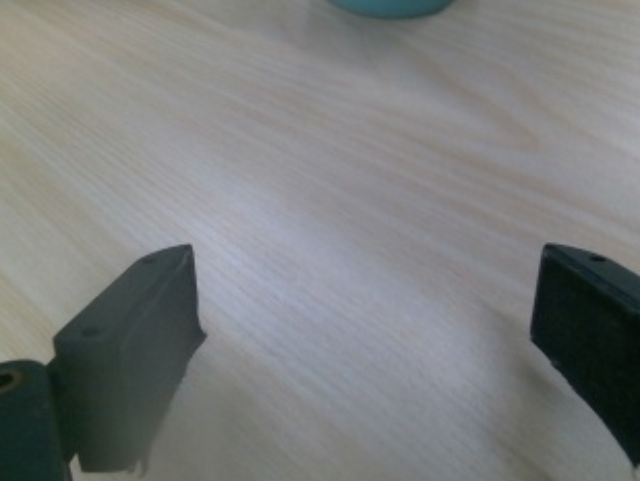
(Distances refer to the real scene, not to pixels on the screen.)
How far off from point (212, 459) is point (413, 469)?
0.046 meters

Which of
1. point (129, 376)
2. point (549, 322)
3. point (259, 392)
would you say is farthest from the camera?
point (259, 392)

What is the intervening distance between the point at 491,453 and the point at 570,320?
3.9cm

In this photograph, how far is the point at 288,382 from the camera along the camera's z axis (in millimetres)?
112

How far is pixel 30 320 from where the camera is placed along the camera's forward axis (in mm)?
127

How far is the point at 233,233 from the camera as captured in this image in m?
0.136

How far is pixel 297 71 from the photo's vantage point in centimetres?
16.9

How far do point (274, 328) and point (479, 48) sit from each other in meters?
0.127

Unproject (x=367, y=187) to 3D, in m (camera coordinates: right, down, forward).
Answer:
(0.015, -0.016, 0.140)

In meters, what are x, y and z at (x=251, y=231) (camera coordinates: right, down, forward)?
(-0.020, -0.003, 0.136)

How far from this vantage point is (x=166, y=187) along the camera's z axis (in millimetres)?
147

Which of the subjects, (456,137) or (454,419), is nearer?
(454,419)

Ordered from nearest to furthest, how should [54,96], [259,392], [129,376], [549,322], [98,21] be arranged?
[129,376], [549,322], [259,392], [54,96], [98,21]

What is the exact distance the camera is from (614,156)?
0.137 m

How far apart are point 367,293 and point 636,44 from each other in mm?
137

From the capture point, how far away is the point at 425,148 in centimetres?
14.5

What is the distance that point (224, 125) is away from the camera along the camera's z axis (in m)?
0.158

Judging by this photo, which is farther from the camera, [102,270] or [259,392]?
[102,270]

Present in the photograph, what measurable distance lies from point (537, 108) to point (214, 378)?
0.432ft

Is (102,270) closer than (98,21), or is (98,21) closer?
(102,270)

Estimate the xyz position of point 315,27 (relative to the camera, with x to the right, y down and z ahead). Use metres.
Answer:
(-0.002, -0.086, 0.181)

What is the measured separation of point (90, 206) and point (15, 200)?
28 mm

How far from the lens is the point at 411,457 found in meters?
0.101
